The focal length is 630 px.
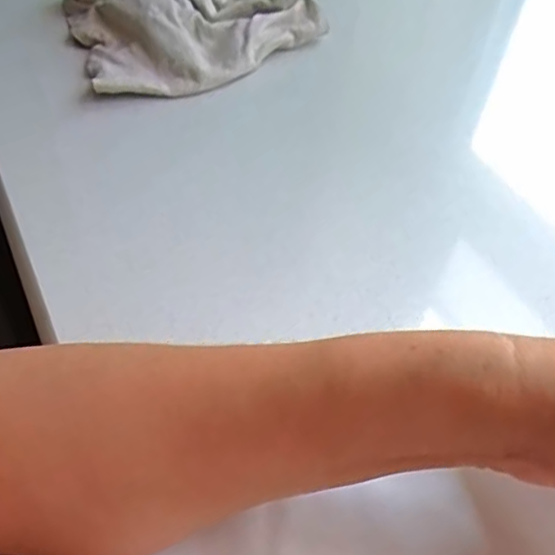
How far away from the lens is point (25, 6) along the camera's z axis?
99.0cm

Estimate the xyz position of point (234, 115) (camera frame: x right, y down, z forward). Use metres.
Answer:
(-0.082, -0.299, 1.201)

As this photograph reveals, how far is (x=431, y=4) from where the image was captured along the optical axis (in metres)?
1.166

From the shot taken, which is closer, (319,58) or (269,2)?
(269,2)

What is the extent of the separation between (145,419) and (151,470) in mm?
17

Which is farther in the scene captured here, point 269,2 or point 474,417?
point 269,2

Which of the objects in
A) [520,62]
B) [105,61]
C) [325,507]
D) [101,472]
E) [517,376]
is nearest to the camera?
[517,376]

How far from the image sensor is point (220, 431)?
204 millimetres

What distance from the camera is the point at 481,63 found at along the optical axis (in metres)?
1.300

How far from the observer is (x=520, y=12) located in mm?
1264

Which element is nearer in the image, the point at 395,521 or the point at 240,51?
the point at 395,521

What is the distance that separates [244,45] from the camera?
0.483m

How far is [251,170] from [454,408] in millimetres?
1169

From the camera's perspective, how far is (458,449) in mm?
197

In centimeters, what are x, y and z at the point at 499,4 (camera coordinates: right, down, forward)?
(40.0, -49.0, 121.4)

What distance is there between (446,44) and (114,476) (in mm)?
1199

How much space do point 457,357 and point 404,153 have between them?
125.9cm

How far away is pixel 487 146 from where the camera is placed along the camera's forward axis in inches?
57.14

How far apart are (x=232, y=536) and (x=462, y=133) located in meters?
1.310

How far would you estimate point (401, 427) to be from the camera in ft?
0.640

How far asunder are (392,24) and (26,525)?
1.125m

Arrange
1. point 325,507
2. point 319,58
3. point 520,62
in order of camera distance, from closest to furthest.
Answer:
point 325,507
point 319,58
point 520,62

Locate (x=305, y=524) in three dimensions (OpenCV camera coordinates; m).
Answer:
(0.011, 0.100, 0.248)
